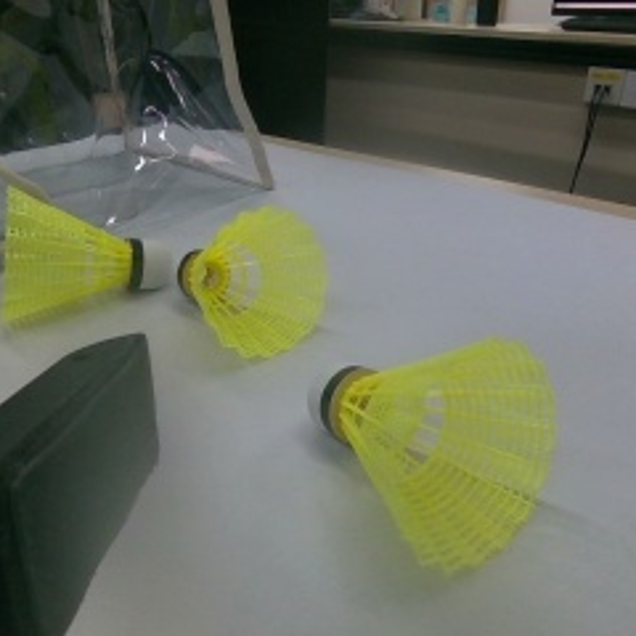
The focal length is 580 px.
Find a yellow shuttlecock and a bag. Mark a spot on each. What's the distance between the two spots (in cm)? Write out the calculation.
Yellow shuttlecock: at (253, 279), depth ≈ 28.6 cm
Bag: at (62, 99), depth ≈ 36.0 cm
Difference in the image plane ≈ 18.0 cm
Depth difference = 36.0 − 28.6 = 7.4 cm
Straight-line distance = √(difference in the image plane² + depth difference²) = √(18.0² + 7.4²) = 19.5 cm
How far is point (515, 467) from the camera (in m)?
0.187
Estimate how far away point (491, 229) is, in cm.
39.5
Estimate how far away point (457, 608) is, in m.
0.151
